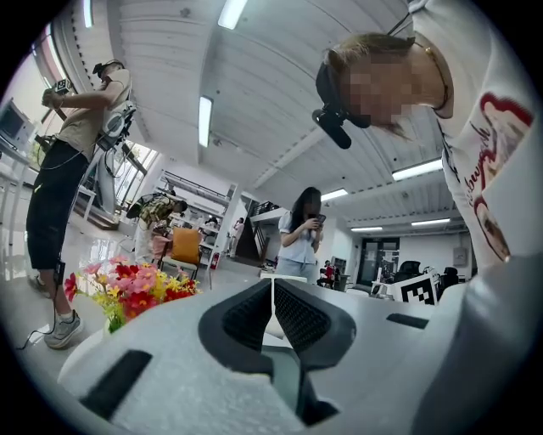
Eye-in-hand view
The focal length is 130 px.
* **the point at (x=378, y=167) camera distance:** 2.07 metres
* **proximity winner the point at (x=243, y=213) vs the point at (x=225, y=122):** the point at (x=225, y=122)
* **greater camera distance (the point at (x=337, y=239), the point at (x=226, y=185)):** the point at (x=226, y=185)
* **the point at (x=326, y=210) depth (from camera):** 4.75 metres
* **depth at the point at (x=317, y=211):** 1.20 metres
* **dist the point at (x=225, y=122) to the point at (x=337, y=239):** 5.10 metres
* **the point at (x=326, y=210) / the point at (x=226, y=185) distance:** 5.64 metres
